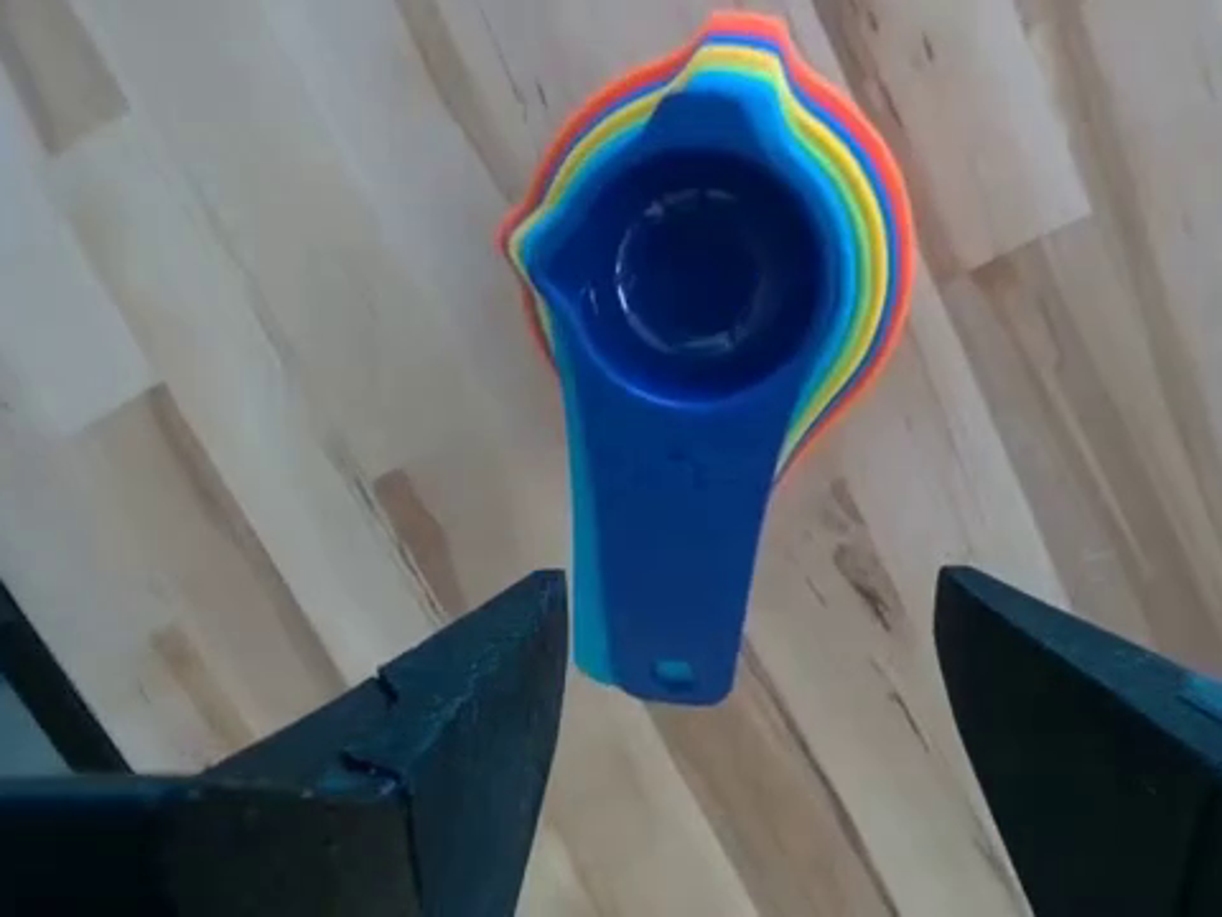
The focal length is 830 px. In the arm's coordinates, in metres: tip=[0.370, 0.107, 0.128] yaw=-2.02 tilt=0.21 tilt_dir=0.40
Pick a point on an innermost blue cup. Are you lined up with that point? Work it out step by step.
Innermost blue cup: pixel (686, 266)
Going straight down, the gripper lands at: (784, 484)
Offset right in the image ≈ -0.022 m
Offset up in the image ≈ 0.044 m
Image right, in the arm's axes = (cos(yaw), sin(yaw)) = (cos(-2.02), sin(-2.02)) = (-0.434, -0.901)
Image up, in the arm's axes = (-sin(yaw), cos(yaw)) = (0.901, -0.434)
Move = offset right × image right + offset up × image up = -0.022 × (-0.434, -0.901) + 0.044 × (0.901, -0.434) = (0.049, 0.001) m
Target = tip + move = (0.370, 0.107) + (0.049, 0.001) = (0.419, 0.108) m
Distance to move = √(0.049² + 0.001²) = 0.049 m
Lined up (within 0.02 m)? 0.049 ≥ 0.02, so no
